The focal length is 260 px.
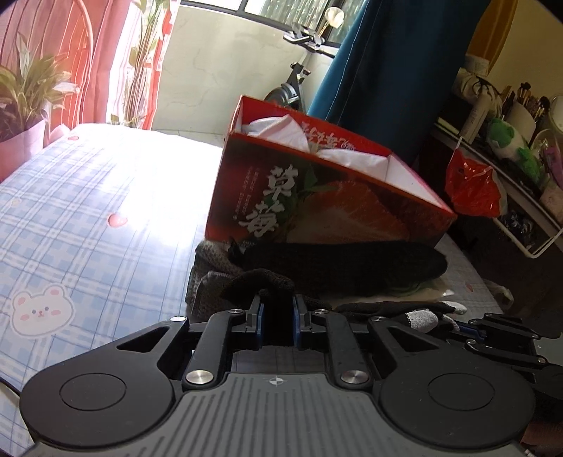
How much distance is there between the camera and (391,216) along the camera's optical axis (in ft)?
0.933

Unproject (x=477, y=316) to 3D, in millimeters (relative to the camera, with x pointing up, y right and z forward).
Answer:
(-144, 363, 361)

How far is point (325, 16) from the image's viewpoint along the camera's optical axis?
159.1cm

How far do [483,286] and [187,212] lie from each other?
62.3 cm

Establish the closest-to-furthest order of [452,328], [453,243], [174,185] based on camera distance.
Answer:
[452,328] < [174,185] < [453,243]

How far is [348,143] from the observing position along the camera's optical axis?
451mm

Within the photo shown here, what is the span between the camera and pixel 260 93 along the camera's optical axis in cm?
190.3

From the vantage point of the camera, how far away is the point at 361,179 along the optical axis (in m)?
0.253

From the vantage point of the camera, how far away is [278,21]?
62.60 inches

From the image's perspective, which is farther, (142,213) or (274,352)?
(142,213)

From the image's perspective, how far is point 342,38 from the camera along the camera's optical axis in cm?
165.9

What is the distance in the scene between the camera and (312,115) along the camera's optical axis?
0.594m

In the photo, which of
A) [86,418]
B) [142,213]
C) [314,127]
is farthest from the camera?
[314,127]

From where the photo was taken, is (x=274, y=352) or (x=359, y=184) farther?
(x=359, y=184)

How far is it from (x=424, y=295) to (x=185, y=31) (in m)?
2.030

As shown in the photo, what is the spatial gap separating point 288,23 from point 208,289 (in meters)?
2.340

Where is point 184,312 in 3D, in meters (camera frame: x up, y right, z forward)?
(-0.065, -0.080, 0.211)

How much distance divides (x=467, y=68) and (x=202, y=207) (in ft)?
2.991

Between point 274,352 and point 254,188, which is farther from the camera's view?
point 254,188

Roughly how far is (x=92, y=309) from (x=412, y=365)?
0.226 m

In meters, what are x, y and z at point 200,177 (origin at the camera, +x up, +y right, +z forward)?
(0.095, -0.121, 0.396)

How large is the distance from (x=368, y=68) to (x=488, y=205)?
0.395m

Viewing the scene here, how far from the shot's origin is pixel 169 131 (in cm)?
177.1
